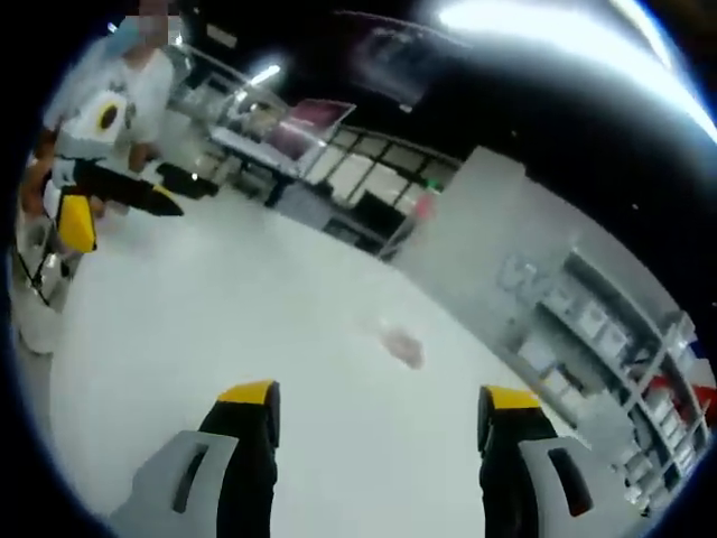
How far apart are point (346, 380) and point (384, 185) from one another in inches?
163.25

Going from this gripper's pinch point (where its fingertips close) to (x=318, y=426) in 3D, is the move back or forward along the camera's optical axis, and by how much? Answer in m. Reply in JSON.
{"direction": "forward", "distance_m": 0.042}

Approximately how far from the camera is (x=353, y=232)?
8.339ft

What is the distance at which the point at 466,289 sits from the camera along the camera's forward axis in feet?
7.943

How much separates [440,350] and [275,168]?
617 millimetres

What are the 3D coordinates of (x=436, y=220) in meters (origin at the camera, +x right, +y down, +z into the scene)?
(0.799, -0.709, 2.790)

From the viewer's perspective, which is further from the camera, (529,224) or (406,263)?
(406,263)

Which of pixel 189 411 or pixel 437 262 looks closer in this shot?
pixel 189 411

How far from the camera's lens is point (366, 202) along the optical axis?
11.599 ft

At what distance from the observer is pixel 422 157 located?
3680 millimetres

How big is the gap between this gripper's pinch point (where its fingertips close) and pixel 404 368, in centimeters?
24.9

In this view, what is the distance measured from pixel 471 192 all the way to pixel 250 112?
4.252m

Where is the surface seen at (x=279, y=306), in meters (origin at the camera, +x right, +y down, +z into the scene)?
(-0.118, 0.037, 0.288)

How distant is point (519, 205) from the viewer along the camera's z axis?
2.243 metres

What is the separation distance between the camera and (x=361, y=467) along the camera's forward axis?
0.496 feet

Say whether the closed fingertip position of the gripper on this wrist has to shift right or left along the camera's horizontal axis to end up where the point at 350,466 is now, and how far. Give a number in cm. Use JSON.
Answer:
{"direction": "left", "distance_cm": 2.8}

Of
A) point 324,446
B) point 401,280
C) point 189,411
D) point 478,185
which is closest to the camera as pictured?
point 189,411

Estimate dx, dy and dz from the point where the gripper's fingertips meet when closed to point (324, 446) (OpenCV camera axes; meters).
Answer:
(-0.049, 0.080, 0.026)

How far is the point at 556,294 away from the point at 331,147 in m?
5.267

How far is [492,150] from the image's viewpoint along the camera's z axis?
8.297ft

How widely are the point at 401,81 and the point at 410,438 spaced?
76.2cm

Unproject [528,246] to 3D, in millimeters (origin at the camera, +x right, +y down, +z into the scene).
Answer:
(1663, -338, 2111)

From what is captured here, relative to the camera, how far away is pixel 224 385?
0.472ft

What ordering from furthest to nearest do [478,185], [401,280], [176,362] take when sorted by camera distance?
[478,185]
[401,280]
[176,362]

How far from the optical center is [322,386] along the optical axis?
216 mm

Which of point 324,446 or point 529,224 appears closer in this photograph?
point 324,446

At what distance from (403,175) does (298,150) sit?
3.635 m
